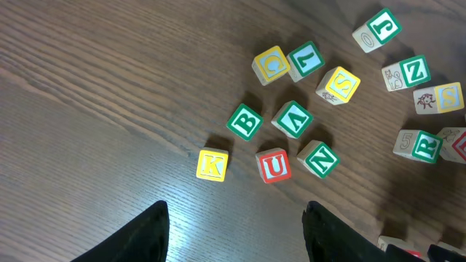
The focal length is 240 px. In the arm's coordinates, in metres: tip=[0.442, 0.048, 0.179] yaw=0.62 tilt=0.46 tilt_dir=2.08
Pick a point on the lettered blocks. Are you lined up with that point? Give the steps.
Lettered blocks: pixel (276, 167)
Going straight down, the gripper lands at: (225, 163)
Gap right in the picture ~ 0.053 m
Gap up in the picture ~ -0.003 m
Picture right, in the arm's axes = (cos(yaw), sin(yaw)) = (cos(0.62), sin(0.62)) = (0.814, 0.581)
Picture up, in the arm's axes = (-sin(yaw), cos(yaw)) = (-0.581, 0.814)
Move = gap right * picture right + gap up * picture up = 0.053 * (0.814, 0.581) + (-0.003) * (-0.581, 0.814) = (0.045, 0.028) m
Target = tip + move = (0.442, 0.048) + (0.045, 0.028) = (0.487, 0.076) m
Distance to move = sqrt(0.045**2 + 0.028**2) = 0.053 m
Lined up (within 0.02 m)? 0.053 >= 0.02, so no
